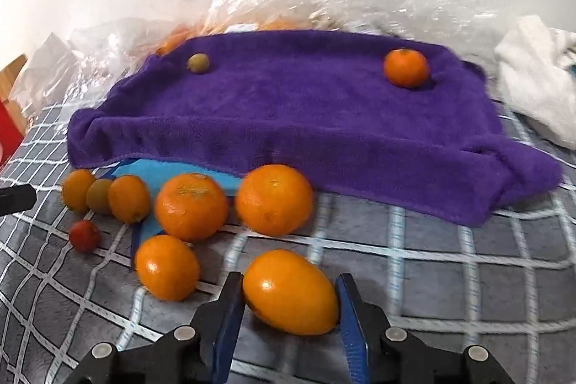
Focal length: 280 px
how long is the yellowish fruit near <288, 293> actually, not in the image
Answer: approx. 42 mm
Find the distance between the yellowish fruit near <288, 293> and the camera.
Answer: approx. 100 mm
